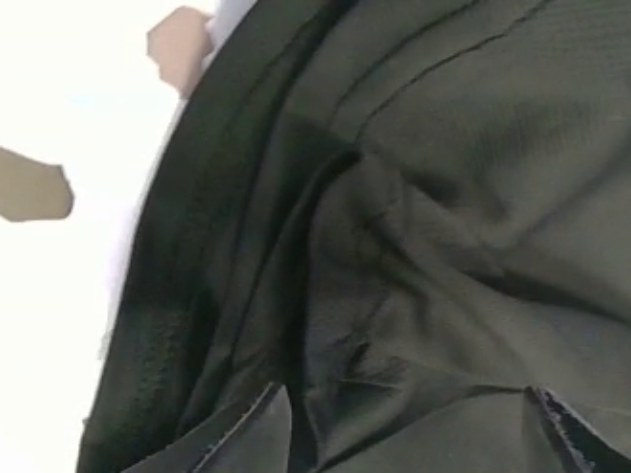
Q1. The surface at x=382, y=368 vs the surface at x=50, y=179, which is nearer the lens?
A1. surface at x=50, y=179

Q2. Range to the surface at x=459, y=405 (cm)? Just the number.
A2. 19.9

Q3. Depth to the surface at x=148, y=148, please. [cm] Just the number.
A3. 15.2

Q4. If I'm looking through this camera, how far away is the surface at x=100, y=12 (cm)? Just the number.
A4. 13.8

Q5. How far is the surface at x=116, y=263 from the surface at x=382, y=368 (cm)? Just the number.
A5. 6.5

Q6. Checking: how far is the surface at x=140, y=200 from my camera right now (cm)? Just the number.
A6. 15.6

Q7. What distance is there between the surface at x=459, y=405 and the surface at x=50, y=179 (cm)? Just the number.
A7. 11.5

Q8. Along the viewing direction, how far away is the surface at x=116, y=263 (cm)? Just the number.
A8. 16.2

